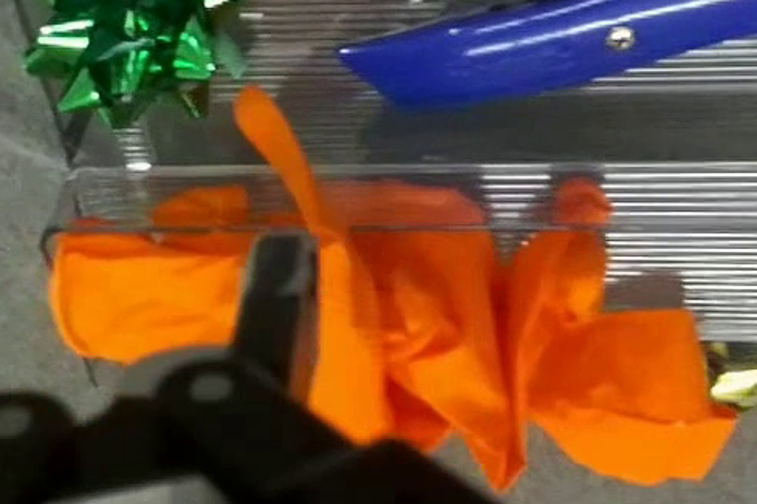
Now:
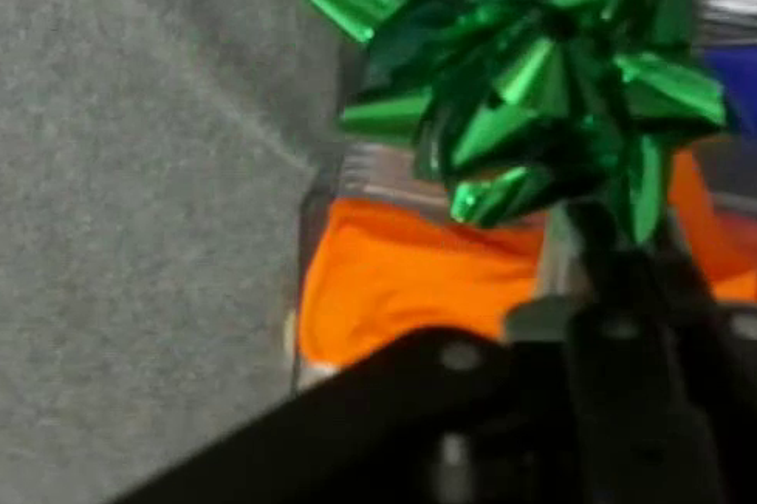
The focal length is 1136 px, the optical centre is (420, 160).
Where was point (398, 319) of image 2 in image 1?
[131, 313]
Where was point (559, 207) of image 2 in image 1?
moved
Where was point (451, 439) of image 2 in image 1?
on the gripper
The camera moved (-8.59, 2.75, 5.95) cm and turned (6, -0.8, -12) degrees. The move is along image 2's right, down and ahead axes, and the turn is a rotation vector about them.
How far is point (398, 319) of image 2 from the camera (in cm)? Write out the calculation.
Match in image 1: (131, 313)
Lens distortion: small
Corrected for the turn = (131, 313) rotated by (-6, 0.8, 12) degrees = (105, 371)
Parallax in x = 105 - 398 = -293 px
Pixels from centre = 105 - 420 = -315 px
Depth = (focal length * move right - pixels from centre * move ahead) / parallax = (1136 * (-8.59) - (-315) * 5.95) / (-293) = (-9758.24 - (-1874.25)) / (-293) = -7883.99 / (-293) = 26.9 cm
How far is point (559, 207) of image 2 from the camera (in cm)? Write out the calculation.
Match in image 1: it moved, so can't triangulate
Depth by eye ≈ 16.2 cm
